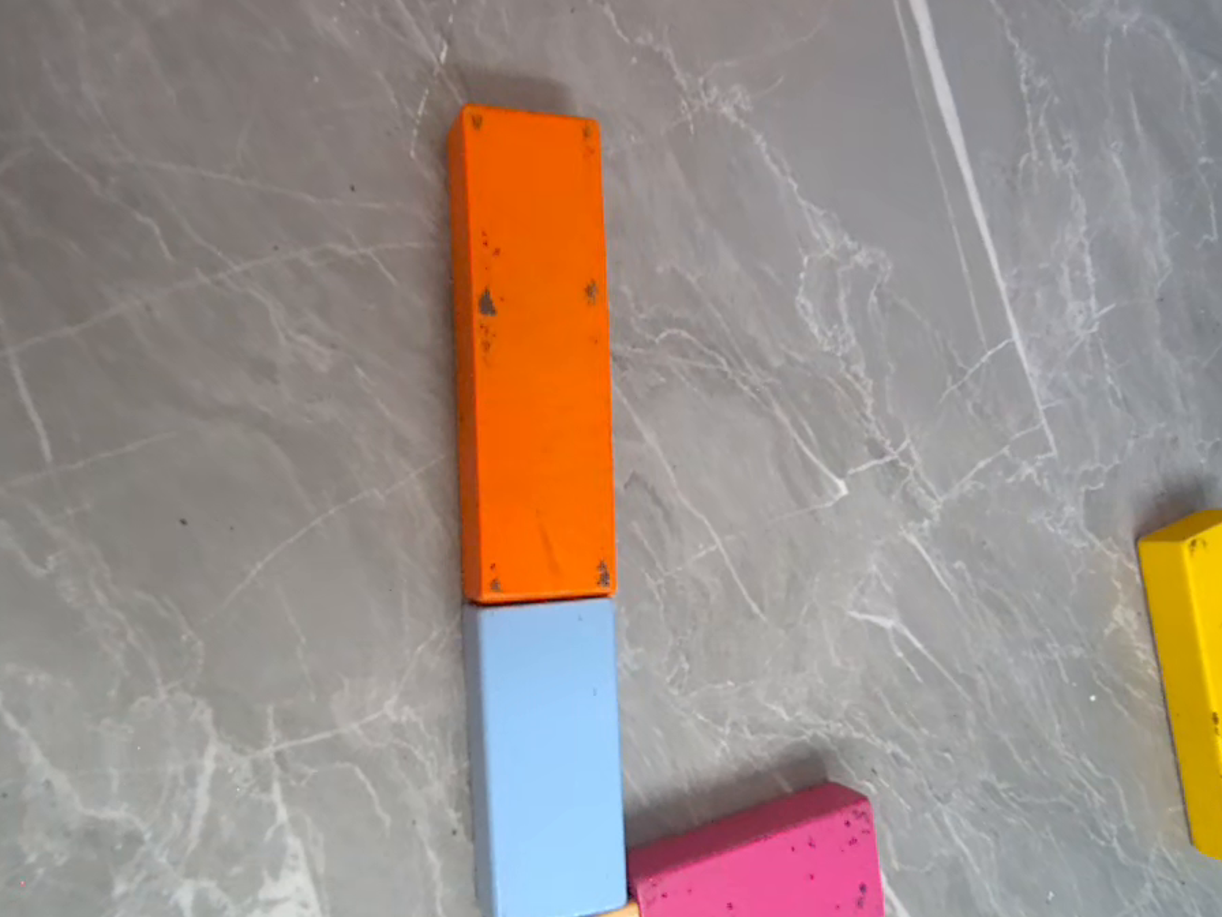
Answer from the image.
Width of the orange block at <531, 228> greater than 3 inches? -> no
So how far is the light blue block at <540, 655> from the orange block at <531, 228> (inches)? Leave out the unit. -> 3.1
